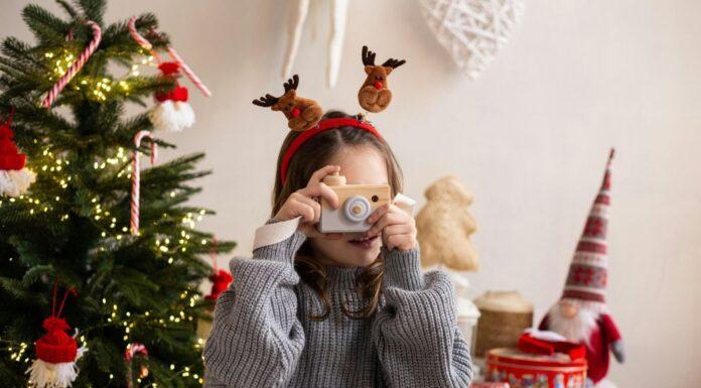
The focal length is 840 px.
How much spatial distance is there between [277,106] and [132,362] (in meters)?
0.80

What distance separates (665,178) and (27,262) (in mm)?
1806

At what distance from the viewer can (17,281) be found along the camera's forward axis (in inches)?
64.1

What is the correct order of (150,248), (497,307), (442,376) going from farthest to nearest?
(497,307), (150,248), (442,376)

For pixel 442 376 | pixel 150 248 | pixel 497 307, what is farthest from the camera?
pixel 497 307

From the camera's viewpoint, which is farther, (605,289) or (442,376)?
(605,289)

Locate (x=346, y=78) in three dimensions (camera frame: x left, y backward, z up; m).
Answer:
(0.01, -2.51, 0.35)

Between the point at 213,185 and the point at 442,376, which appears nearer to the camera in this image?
the point at 442,376

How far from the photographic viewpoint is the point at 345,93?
250 cm

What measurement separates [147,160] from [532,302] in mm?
1215

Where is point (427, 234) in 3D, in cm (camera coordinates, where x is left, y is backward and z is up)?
(-20, -221, -11)

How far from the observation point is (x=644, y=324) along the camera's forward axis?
250 cm

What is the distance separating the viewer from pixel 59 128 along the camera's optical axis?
174 centimetres

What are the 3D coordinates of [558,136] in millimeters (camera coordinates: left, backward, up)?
(-628, -2527, 173)

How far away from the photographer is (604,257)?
2199mm

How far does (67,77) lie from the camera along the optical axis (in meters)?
1.70

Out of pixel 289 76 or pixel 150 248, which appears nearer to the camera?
pixel 150 248

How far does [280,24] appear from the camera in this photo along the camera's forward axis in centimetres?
248

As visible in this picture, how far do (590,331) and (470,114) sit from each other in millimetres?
753

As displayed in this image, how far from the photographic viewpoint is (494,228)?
253 cm

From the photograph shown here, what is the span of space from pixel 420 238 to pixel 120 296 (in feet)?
2.70

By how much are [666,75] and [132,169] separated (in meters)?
1.62

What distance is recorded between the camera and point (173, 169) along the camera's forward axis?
1826 millimetres
